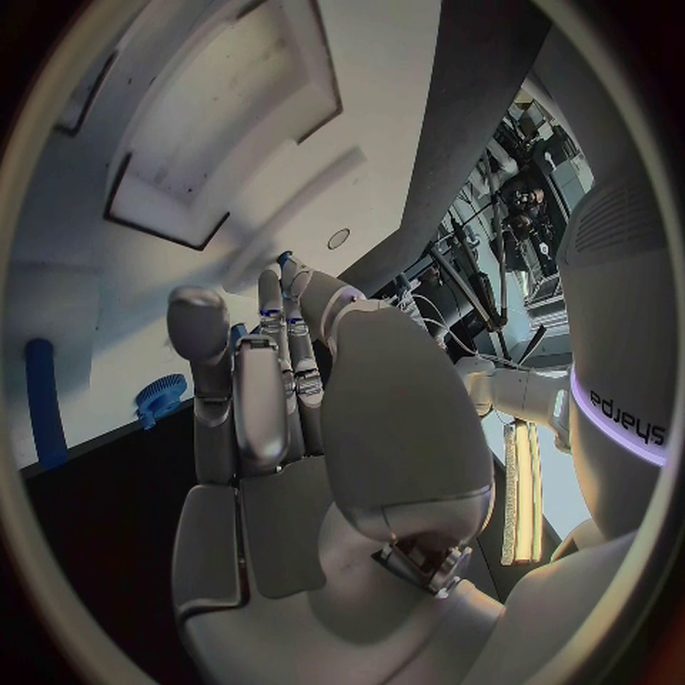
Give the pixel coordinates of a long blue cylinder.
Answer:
(44, 401)

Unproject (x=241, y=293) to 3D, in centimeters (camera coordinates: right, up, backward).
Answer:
(-7.1, 2.9, -13.0)

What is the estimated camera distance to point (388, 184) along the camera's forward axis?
5.30 inches

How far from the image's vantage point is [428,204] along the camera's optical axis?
0.756 ft

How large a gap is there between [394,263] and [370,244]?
22.0 cm

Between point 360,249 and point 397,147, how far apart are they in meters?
0.12

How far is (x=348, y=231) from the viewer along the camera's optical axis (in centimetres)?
15.8

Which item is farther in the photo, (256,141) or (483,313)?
(483,313)

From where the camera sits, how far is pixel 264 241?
0.10 m

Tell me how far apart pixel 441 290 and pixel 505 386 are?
1.08 meters

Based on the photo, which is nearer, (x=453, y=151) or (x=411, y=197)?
(x=453, y=151)

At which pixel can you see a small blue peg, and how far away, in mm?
(284,257), 123 mm

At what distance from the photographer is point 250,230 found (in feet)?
0.31

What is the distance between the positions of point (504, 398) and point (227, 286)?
54.1 cm

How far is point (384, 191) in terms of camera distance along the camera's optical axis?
0.459 feet

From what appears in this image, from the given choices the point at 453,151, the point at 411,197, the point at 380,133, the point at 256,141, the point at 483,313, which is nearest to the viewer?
the point at 256,141

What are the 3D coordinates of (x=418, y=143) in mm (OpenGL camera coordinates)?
(61, 120, -107)

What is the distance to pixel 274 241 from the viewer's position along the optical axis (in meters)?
0.11

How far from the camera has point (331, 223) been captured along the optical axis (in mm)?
131
